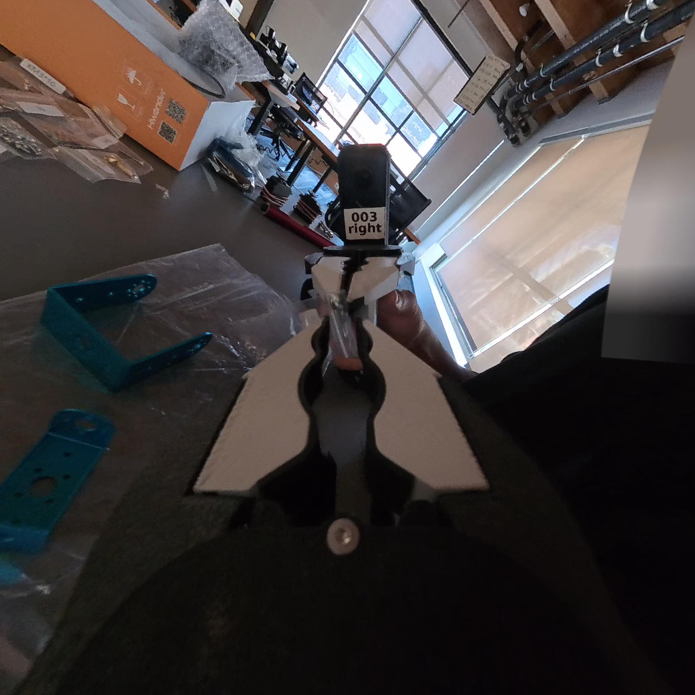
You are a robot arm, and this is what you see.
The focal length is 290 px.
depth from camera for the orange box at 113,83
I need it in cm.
roughly 29.7 centimetres
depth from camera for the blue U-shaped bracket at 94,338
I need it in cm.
roughly 14.5 centimetres
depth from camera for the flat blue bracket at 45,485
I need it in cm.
roughly 11.9 centimetres
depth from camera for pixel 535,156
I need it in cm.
roughly 423.1 centimetres
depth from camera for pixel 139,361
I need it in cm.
roughly 15.1 centimetres
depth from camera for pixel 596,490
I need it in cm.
roughly 18.2 centimetres
